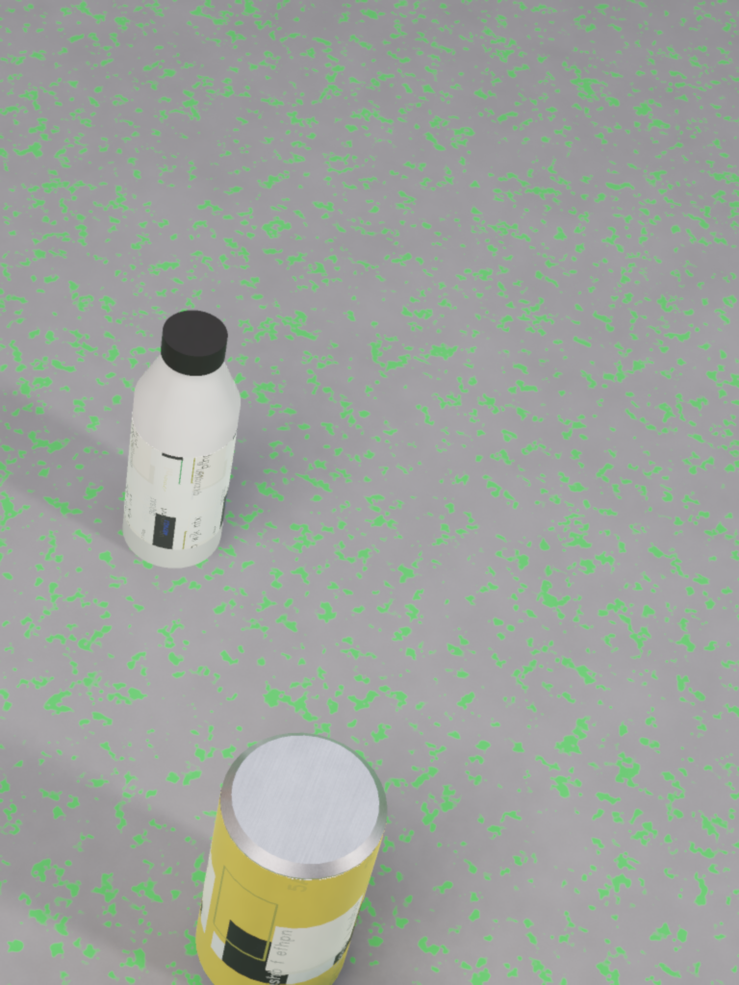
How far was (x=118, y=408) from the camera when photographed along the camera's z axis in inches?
40.30

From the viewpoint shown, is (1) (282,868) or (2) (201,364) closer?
(1) (282,868)

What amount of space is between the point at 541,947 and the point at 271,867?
18.3cm

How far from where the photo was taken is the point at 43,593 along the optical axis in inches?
36.85

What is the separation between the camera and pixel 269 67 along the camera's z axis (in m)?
1.239

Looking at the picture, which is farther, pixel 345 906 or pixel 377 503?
pixel 377 503

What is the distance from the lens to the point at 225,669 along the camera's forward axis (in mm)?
923

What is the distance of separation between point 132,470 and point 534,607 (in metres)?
0.219

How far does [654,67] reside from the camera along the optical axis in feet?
4.283

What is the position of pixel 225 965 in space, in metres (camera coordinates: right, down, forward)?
(-0.060, 0.197, 0.791)

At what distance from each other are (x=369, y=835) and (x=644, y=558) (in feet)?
1.079

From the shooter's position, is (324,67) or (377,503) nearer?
(377,503)

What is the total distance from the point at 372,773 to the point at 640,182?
1.926 ft

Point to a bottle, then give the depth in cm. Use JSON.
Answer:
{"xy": [182, 444], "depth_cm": 88.8}

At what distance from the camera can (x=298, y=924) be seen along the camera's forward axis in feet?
2.458

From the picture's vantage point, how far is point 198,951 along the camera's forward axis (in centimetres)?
81.5

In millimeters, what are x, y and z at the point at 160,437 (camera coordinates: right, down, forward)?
(-98, -26, 888)

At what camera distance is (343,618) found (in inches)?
37.56
